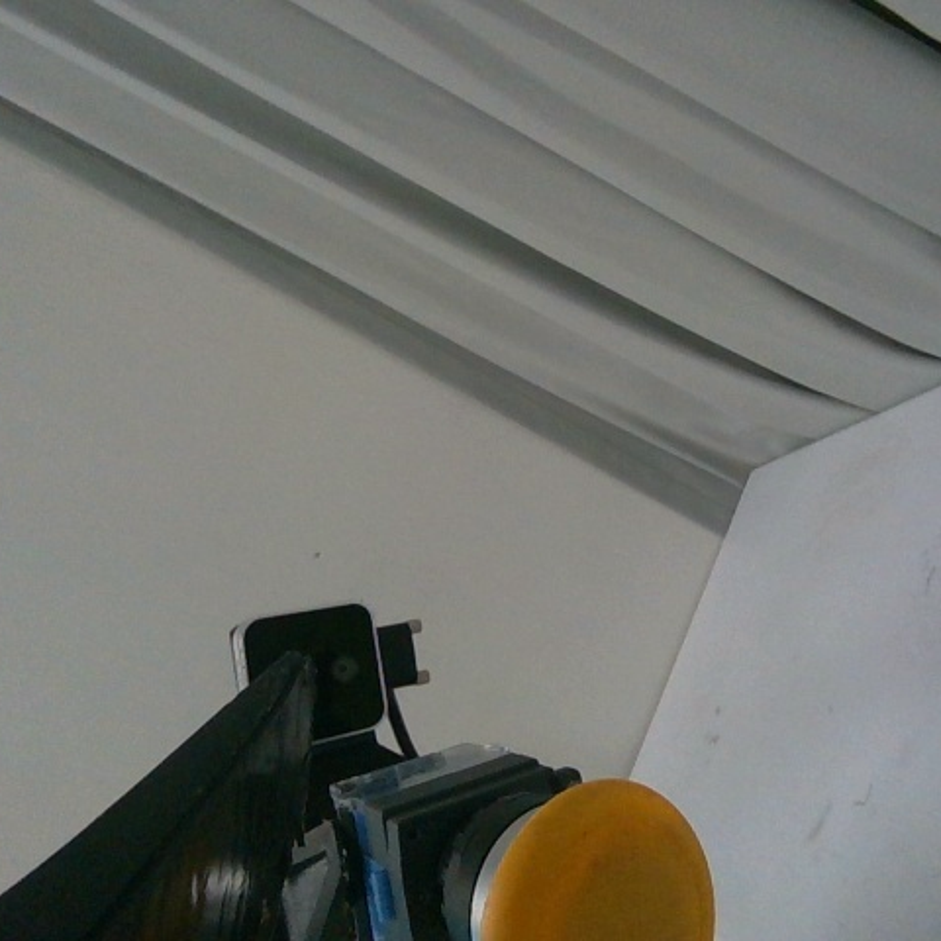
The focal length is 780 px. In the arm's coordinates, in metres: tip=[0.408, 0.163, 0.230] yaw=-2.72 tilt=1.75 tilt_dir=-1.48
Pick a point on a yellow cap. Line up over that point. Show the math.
Yellow cap: pixel (606, 863)
Going straight down, the gripper lands: right of the picture
Gap right in the picture ≈ -0.022 m
Gap up in the picture ≈ -0.004 m
Picture right, in the arm's axes = (cos(yaw), sin(yaw)) = (cos(-2.72), sin(-2.72)) = (-0.912, -0.409)
Picture up, in the arm's axes = (-sin(yaw), cos(yaw)) = (0.409, -0.912)
Move = gap right * picture right + gap up * picture up = -0.022 * (-0.912, -0.409) + (-0.004) * (0.409, -0.912) = (0.018, 0.013) m
Goal = tip + move = (0.408, 0.163) + (0.018, 0.013) = (0.426, 0.176) m
Length of the move = sqrt(0.018^2 + 0.013^2) = 0.022 m
Lined up to begin with (within 0.02 m)? 0.022 >= 0.02, so no
